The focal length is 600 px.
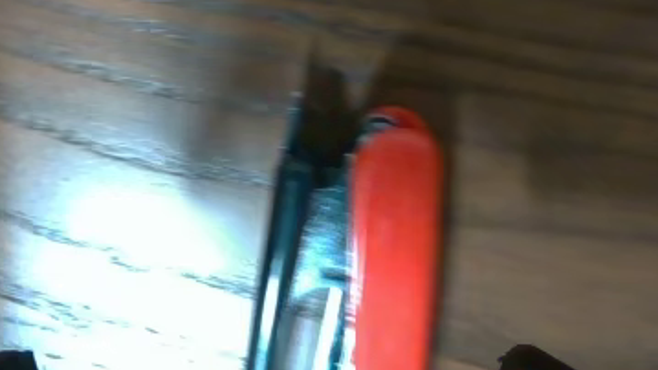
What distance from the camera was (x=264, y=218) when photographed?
0.441ft

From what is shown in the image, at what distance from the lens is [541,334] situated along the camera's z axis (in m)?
0.143

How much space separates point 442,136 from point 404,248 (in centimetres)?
2.9

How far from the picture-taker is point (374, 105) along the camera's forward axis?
0.127 metres

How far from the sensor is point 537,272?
13.9 centimetres

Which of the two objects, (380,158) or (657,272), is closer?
(380,158)

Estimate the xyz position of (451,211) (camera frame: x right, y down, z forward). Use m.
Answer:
(0.026, 0.006, 0.134)

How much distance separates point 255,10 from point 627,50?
74 mm

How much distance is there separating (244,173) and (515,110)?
59 mm

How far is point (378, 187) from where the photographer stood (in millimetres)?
109

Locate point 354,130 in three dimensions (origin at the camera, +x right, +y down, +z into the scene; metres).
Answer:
(0.005, -0.012, 0.128)

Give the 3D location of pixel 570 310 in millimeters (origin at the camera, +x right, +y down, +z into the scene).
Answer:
(54, 28, 141)

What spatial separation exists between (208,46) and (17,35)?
0.138ft

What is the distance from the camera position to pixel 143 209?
0.134 m

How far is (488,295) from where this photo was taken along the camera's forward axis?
0.140 m

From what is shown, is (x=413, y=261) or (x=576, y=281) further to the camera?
(x=576, y=281)

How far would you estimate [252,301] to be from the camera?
14.1 cm

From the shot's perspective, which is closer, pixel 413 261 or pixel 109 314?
pixel 413 261

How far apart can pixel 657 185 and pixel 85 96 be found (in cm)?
12.4

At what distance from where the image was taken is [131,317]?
0.467 feet
